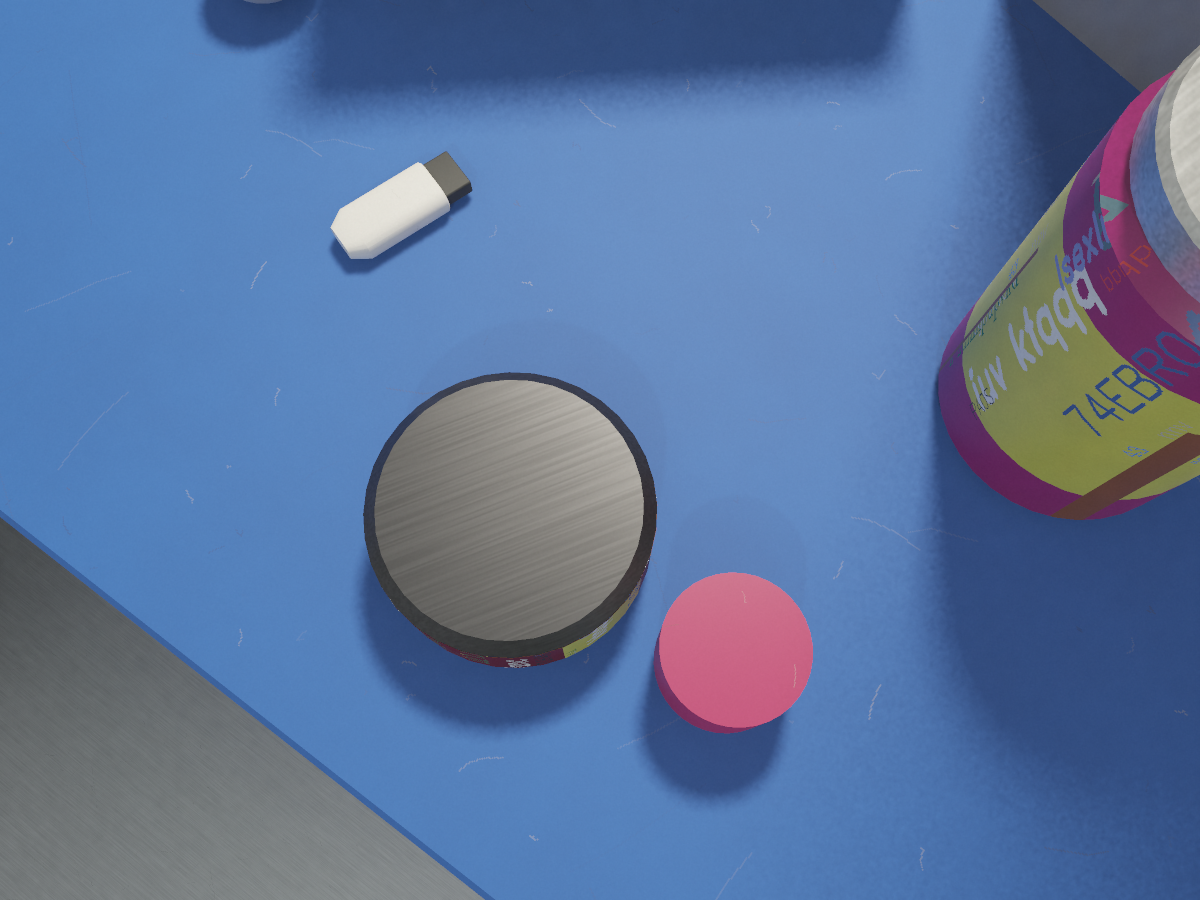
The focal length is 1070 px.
<question>How long would a straight line from the plug at pixel (399, 207) to the cylinder at pixel (732, 653) be?
(a) 185 mm (b) 600 mm (c) 333 mm</question>
<answer>a</answer>
<question>At what distance from the camera does the plug at pixel (399, 207) appear?
(a) 644 mm (b) 361 mm</question>
<answer>b</answer>
<question>How much distance lies between the point at (511, 543) and the can at pixel (511, 519), point to point? Roughly is fine.</question>
<answer>7 mm</answer>
<question>Are the camera and the cylinder at pixel (732, 653) separated by more than 200 mm?
(a) Yes (b) No</question>
<answer>a</answer>
<question>I want to know how far the point at (380, 580) is from the camera.
(a) 644 mm (b) 302 mm</question>
<answer>b</answer>
<question>dist the point at (380, 580) to the point at (475, 169)?
(a) 157 mm (b) 60 mm (c) 97 mm</question>
<answer>a</answer>
